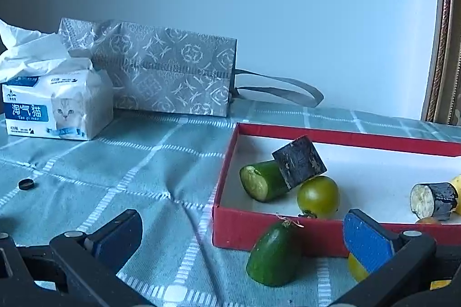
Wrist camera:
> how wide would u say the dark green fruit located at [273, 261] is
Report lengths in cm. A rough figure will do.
3 cm.
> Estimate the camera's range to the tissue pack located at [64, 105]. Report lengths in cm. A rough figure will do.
36 cm.
